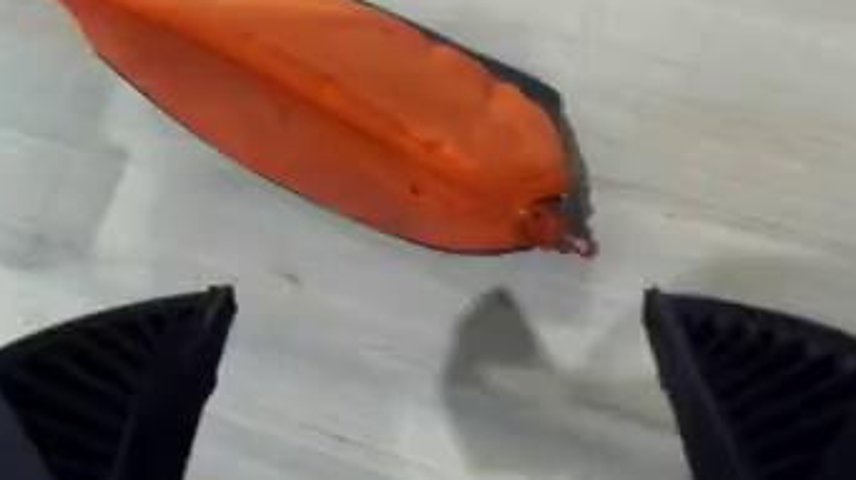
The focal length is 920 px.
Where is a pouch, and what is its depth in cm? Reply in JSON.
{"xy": [322, 91], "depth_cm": 32.9}
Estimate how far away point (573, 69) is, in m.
0.40
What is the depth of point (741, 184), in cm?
38.0
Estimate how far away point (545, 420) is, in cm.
39.4
